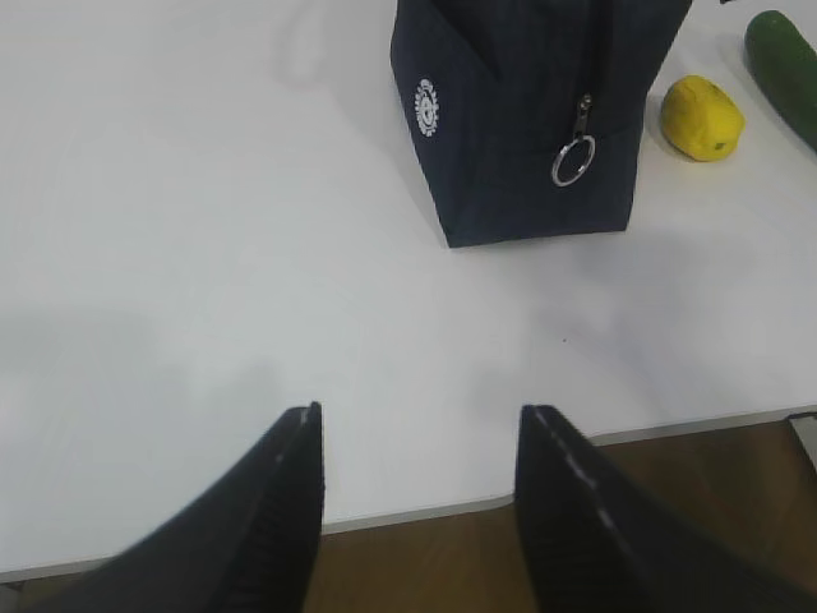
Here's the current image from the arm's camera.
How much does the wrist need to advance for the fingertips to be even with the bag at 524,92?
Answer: Around 219 mm
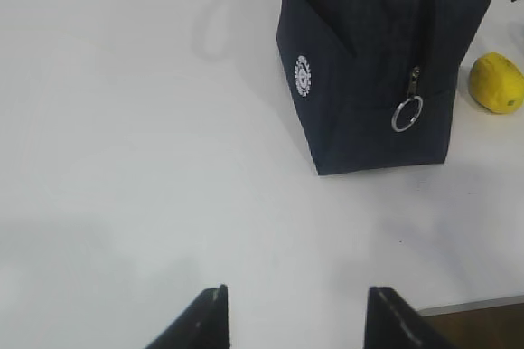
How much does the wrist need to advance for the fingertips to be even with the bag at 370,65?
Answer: Around 219 mm
